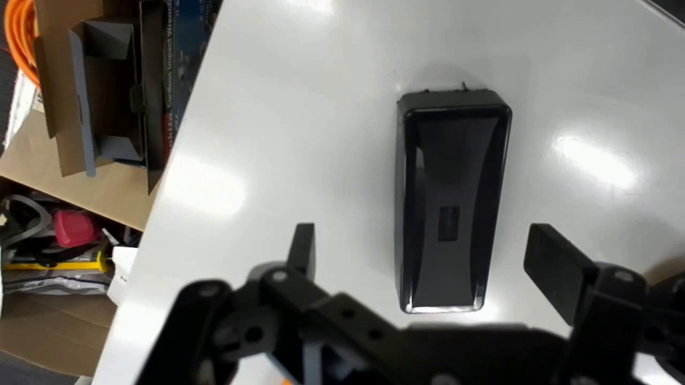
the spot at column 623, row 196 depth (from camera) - 9 inches
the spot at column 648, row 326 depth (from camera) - 4 inches
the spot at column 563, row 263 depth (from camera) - 5 inches
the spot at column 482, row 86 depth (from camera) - 8 inches
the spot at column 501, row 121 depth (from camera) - 7 inches
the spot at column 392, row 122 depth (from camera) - 8 inches
